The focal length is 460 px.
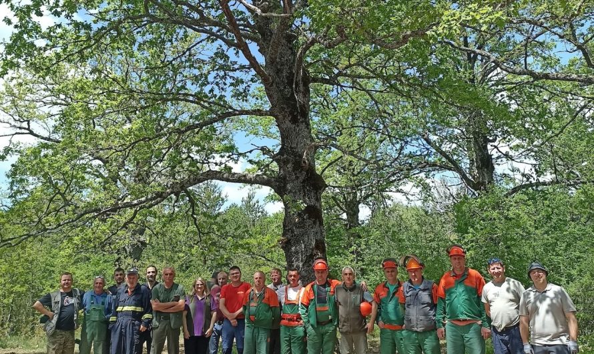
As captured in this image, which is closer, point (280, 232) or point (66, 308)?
point (66, 308)

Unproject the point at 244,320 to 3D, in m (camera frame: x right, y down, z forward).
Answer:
(-0.87, 2.38, 7.66)

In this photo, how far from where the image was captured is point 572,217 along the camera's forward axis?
1630 centimetres

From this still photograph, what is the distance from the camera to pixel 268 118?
21953mm

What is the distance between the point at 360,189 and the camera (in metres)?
9.79

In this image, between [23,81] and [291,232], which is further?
[23,81]

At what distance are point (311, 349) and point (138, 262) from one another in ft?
37.0

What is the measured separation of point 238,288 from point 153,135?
353cm

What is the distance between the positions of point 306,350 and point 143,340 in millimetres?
2791

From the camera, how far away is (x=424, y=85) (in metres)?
9.03

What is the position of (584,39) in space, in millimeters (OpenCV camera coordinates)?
(5777, -2758, 9297)

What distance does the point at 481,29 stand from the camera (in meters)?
5.71

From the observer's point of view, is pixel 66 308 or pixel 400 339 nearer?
pixel 400 339

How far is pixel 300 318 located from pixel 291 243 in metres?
1.92

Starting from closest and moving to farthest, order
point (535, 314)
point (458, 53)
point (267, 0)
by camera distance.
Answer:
1. point (535, 314)
2. point (267, 0)
3. point (458, 53)

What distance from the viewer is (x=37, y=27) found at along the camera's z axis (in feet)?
26.4

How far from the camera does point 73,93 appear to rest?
12516 mm

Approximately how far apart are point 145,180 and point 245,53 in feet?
10.6

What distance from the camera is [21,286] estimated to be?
689 inches

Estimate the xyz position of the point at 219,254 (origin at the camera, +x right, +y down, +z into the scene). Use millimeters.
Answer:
(-1748, 1763, 10484)

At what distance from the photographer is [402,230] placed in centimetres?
1728

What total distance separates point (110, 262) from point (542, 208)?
49.1ft

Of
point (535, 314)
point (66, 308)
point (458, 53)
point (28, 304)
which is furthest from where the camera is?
point (28, 304)
